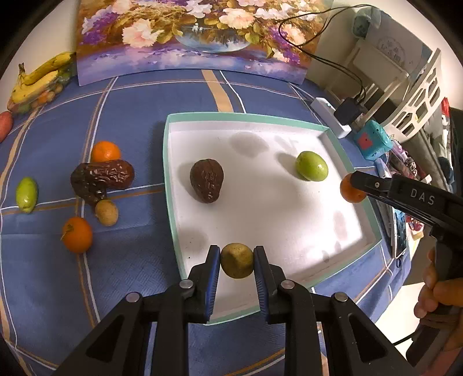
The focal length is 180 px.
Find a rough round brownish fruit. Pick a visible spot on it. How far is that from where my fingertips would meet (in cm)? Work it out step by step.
Where the fingertips would meet: at (233, 249), depth ≈ 13.1 cm
Rough round brownish fruit: at (237, 260), depth ≈ 10.6 cm
Forward = object depth − fingertip depth = 10.6 − 13.1 = -2.5 cm
Right of the fingertips ≈ 0.2 cm
Down from the fingertips ≈ 0.1 cm
Straight-line distance = √(forward² + right² + down²) = √((-2.5)² + 0.2² + 0.1²) = 2.5 cm
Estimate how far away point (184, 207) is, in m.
0.174
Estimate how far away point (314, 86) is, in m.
0.458
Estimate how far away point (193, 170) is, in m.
0.167
